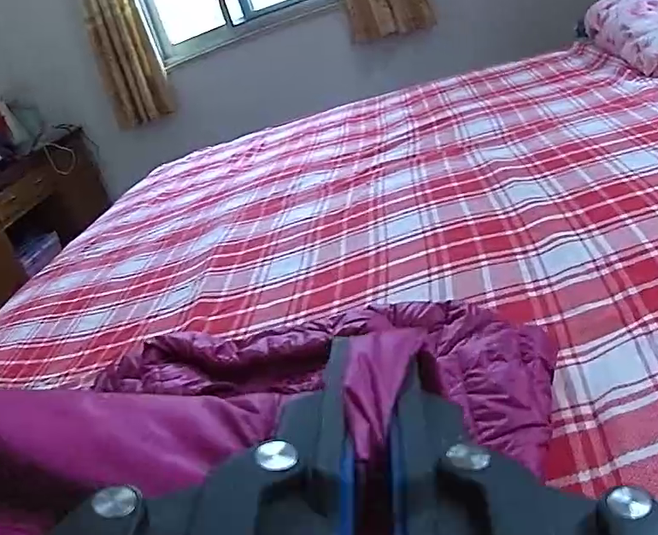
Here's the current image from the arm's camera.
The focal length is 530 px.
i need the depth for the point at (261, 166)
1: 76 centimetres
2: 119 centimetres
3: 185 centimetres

2: 119 centimetres

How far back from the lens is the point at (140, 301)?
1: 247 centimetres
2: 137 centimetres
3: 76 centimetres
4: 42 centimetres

3: 76 centimetres

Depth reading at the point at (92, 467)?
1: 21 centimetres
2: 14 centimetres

2: 14 centimetres

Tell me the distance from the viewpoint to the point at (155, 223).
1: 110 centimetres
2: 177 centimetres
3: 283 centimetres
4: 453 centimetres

1: 110 centimetres

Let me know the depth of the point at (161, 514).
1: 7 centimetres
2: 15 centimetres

1: 7 centimetres

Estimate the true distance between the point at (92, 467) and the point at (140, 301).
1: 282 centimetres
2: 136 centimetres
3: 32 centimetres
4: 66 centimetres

4: 66 centimetres

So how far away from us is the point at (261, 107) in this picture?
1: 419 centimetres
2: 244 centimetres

2: 244 centimetres

